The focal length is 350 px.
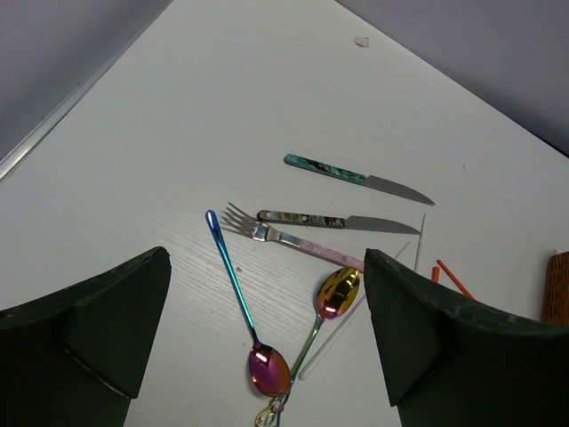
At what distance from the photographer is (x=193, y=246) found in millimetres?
383

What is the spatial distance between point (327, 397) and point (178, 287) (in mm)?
200

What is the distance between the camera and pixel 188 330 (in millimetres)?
355

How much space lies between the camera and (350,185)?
476 millimetres

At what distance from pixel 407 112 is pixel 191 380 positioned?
1.604 feet

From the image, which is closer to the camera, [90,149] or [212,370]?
[212,370]

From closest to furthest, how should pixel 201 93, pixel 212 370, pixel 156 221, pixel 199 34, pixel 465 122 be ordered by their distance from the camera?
pixel 212 370 → pixel 156 221 → pixel 201 93 → pixel 199 34 → pixel 465 122

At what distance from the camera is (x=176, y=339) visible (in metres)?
0.349

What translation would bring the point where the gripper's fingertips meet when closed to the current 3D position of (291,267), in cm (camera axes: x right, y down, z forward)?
(2.1, 4.2, 26.2)

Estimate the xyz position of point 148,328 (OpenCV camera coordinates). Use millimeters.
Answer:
(-47, 41, 126)

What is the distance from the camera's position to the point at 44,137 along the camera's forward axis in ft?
1.227

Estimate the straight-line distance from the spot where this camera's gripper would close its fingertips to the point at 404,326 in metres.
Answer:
0.066

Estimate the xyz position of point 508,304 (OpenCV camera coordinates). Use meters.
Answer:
(0.332, 0.126, 0.498)

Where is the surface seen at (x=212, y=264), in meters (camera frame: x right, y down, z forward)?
(-0.071, 0.052, 0.384)

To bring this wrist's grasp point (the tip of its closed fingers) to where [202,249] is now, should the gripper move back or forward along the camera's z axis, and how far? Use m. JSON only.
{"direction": "forward", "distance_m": 0.236}

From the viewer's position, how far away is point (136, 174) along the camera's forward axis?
1.277 feet

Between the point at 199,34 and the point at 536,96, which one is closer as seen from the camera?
the point at 199,34

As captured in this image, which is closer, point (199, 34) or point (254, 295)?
point (254, 295)

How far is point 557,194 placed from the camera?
61.2cm

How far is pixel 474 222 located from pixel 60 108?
22.73 inches

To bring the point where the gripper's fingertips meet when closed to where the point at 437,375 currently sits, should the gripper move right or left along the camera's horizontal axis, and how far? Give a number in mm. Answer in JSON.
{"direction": "right", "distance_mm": 42}

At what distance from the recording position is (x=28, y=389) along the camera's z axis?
6.8cm

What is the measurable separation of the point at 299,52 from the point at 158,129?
0.824ft

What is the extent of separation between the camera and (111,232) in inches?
14.25

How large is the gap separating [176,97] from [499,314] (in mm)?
434

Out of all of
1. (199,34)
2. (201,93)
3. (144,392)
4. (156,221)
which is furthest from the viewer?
(199,34)

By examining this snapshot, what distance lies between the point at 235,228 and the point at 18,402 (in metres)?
0.339
